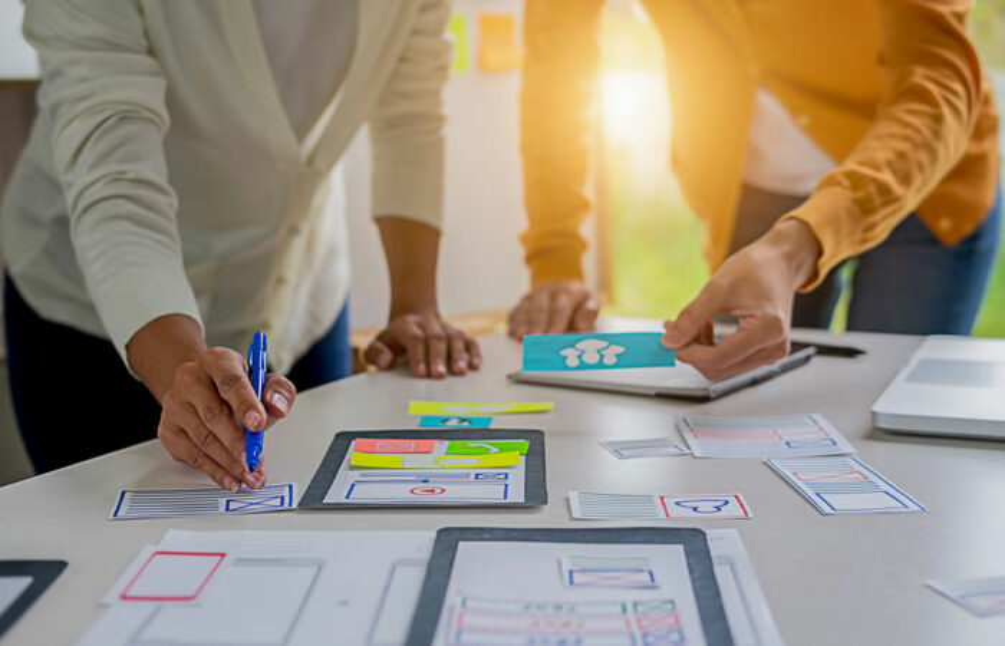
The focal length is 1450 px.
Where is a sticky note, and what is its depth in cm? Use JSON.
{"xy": [432, 461], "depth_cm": 123.2}
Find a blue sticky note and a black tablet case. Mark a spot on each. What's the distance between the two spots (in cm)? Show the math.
Blue sticky note: pixel (595, 350), depth ≈ 138.8 cm
Black tablet case: pixel (346, 439), depth ≈ 129.5 cm
Offset across the image ≈ 24.0 cm
Depth offset = 138.8 − 129.5 = 9.3 cm
Distance = √(offset across the image² + depth offset²) = √(24.0² + 9.3²) = 25.7 cm
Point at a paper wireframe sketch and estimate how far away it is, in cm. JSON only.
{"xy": [201, 501], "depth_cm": 115.9}
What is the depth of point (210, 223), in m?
1.691
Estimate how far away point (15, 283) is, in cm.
166.7
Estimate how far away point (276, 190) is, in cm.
169.4
